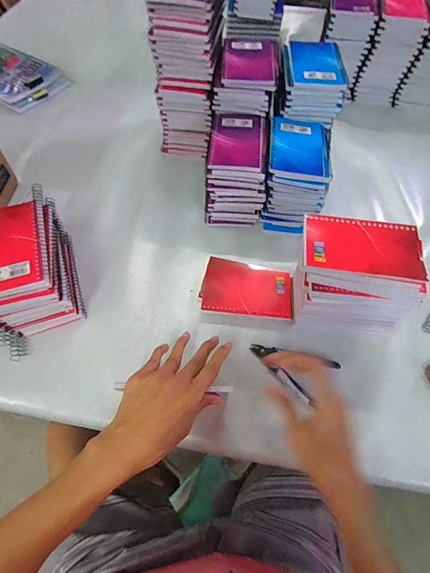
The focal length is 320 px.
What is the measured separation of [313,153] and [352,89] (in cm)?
39.7

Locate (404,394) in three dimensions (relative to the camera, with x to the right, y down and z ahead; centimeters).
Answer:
(25.2, 14.3, 42.0)

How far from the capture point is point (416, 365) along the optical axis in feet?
1.431

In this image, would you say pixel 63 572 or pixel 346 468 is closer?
pixel 346 468

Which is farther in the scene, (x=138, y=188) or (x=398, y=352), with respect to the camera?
(x=138, y=188)

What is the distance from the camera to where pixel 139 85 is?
2.449 feet

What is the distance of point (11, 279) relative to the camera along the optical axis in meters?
0.360

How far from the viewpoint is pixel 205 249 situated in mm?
532

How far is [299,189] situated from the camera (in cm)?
50.1

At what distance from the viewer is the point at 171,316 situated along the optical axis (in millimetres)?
473

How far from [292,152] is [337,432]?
0.395 m

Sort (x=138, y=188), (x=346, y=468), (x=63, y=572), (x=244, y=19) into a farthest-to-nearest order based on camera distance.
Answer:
(x=244, y=19), (x=138, y=188), (x=63, y=572), (x=346, y=468)

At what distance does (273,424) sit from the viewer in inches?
15.31

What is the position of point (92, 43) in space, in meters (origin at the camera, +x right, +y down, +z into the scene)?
(-0.421, -0.838, 1.089)

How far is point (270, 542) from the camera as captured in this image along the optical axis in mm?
447

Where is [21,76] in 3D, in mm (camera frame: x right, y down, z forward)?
(-466, -506, 759)

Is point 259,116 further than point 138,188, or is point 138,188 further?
point 138,188

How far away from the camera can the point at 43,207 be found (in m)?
0.424

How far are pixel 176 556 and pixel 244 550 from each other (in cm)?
9.6

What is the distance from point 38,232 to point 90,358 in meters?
0.181

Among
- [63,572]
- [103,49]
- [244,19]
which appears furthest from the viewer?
[103,49]

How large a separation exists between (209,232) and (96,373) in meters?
0.288

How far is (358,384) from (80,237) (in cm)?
49.3
